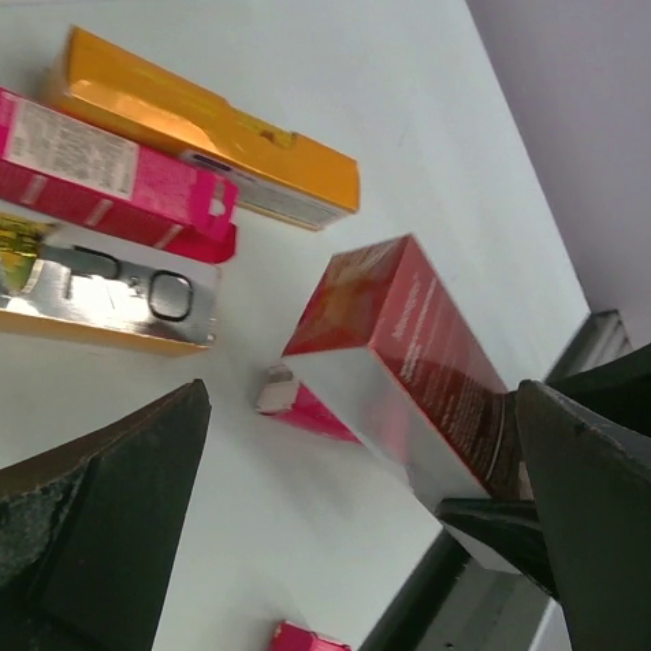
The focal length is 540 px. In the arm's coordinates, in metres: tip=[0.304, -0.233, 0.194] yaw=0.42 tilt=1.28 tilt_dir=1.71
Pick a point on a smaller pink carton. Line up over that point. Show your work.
Smaller pink carton: at (286, 400)
Where the gripper would land: (130, 442)
Error right in the image ≈ 0.079 m
Error up in the image ≈ 0.027 m
Image right, in the arm's axes = (cos(yaw), sin(yaw)) = (cos(0.42), sin(0.42)) = (0.913, 0.408)
Image up, in the arm's axes = (-sin(yaw), cos(yaw)) = (-0.408, 0.913)
Move = error right × image right + error up × image up = 0.079 × (0.913, 0.408) + 0.027 × (-0.408, 0.913) = (0.061, 0.057) m
Goal = tip + move = (0.304, -0.233) + (0.061, 0.057) = (0.365, -0.176) m
Distance to move = √(0.061² + 0.057²) = 0.083 m
Lined up to begin with (within 0.02 m)? 0.083 ≥ 0.02, so no
